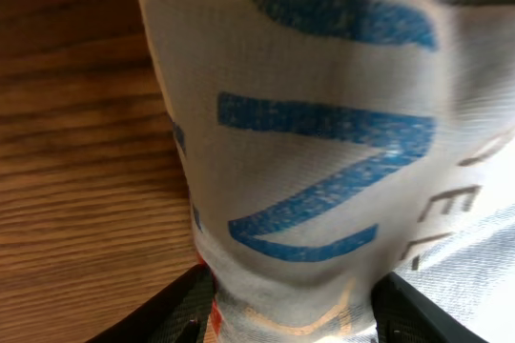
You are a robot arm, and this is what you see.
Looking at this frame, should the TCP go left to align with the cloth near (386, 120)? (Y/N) N
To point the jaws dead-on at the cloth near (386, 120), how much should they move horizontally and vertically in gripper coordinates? right 0.026 metres / up 0.047 metres
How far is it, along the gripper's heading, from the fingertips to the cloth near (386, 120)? 0.012 metres
